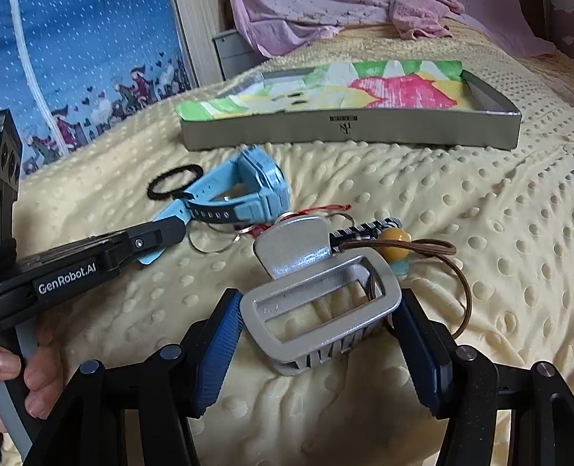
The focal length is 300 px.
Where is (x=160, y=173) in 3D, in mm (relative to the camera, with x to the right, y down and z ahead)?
(-128, -58, 274)

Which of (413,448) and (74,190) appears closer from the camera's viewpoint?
(413,448)

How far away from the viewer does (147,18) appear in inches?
33.05

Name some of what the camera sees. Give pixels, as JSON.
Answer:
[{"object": "blue patterned curtain", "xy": [74, 40]}, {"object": "beaded cord", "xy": [395, 238]}]

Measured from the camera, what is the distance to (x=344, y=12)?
108.3cm

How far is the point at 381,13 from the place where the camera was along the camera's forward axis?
103.4 cm

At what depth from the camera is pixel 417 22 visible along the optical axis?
2.786 ft

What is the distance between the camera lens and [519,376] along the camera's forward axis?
0.193ft

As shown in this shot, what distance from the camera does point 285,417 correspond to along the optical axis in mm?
102

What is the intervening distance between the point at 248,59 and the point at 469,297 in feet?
5.129

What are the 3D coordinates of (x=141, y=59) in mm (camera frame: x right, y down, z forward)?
(-570, -639, 873)

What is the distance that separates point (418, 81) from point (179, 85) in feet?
3.501

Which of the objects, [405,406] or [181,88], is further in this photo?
[181,88]

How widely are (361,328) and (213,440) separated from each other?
7.9cm

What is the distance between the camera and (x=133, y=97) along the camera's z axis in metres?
0.884

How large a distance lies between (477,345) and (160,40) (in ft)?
4.332

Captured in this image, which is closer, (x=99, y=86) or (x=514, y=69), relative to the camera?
(x=514, y=69)

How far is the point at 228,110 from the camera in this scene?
0.371 metres
